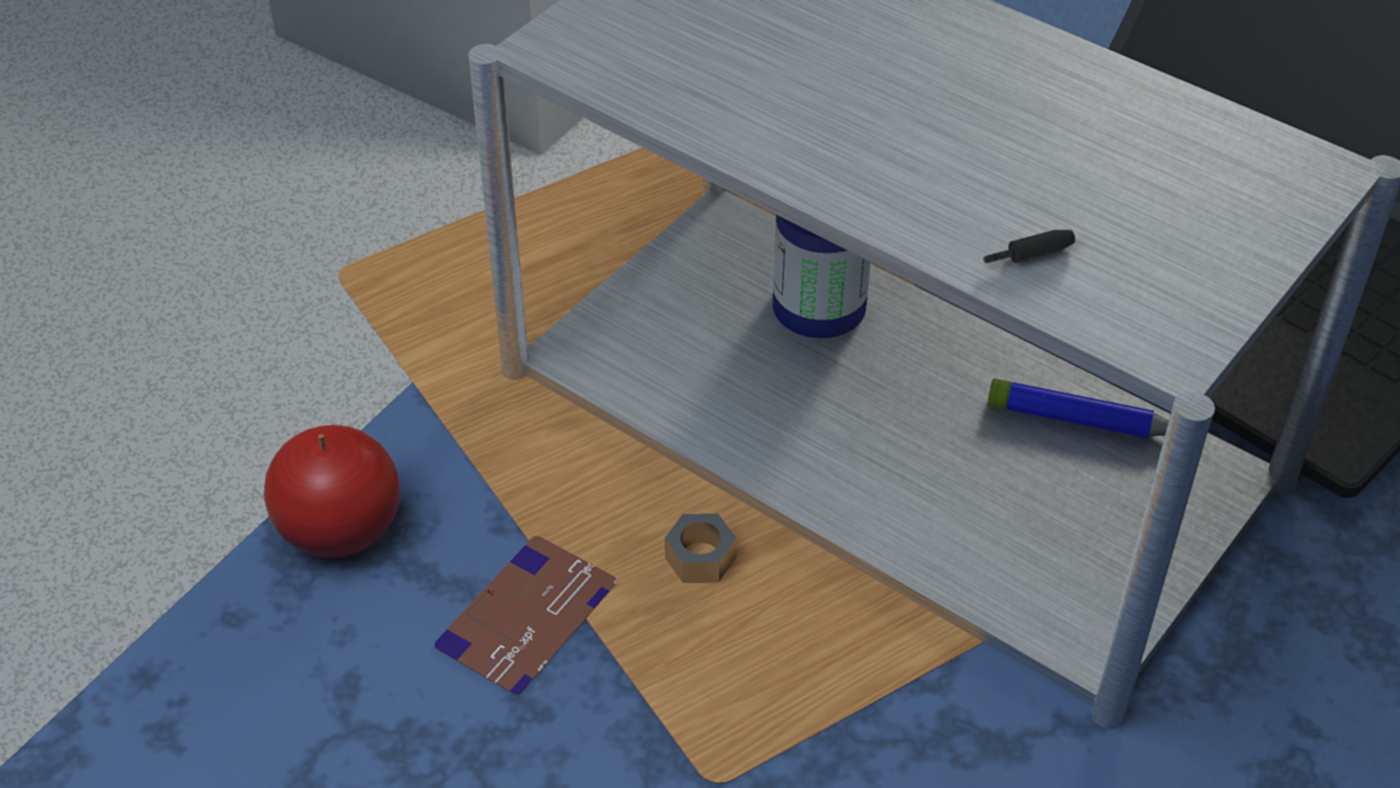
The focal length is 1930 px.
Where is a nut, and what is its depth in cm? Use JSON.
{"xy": [700, 533], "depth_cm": 100.4}
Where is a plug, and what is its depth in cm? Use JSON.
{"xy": [1035, 246], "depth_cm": 82.9}
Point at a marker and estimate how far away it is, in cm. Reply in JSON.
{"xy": [1076, 409], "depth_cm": 104.5}
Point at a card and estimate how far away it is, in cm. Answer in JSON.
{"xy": [525, 614], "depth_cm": 97.7}
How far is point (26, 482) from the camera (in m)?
2.008
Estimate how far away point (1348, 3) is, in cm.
117.6
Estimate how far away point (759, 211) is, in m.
1.175
